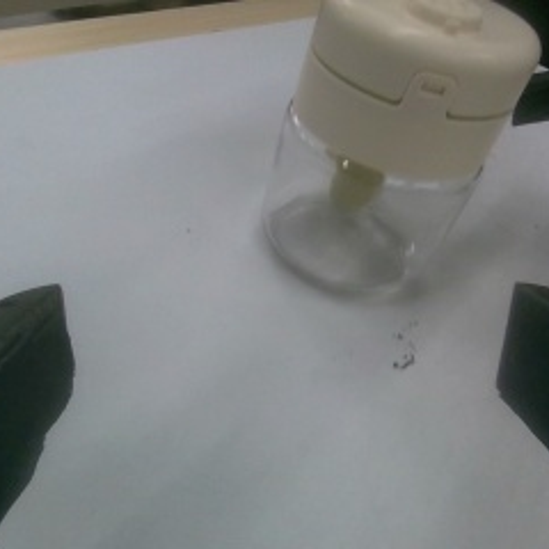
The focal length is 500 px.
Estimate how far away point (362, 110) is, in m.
0.17
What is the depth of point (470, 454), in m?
0.18
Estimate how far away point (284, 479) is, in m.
0.17
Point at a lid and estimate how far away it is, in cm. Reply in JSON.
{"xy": [419, 65], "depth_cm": 15.2}
